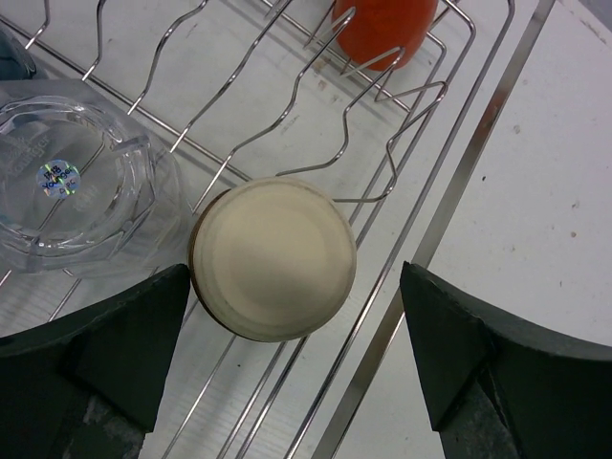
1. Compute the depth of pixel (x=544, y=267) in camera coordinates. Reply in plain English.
The distance between the lens and pixel (x=544, y=267) is 32.2 centimeters.
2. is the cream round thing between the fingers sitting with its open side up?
No, its closed, flat base is facing up.
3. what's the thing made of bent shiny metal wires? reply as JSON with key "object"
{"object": "dish rack"}
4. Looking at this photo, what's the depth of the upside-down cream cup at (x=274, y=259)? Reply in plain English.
The upside-down cream cup at (x=274, y=259) appears at a camera distance of 14.6 centimeters.
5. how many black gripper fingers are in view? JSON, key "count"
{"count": 2}
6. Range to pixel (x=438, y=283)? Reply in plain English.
In this image, the depth of pixel (x=438, y=283) is roughly 12.2 centimeters.
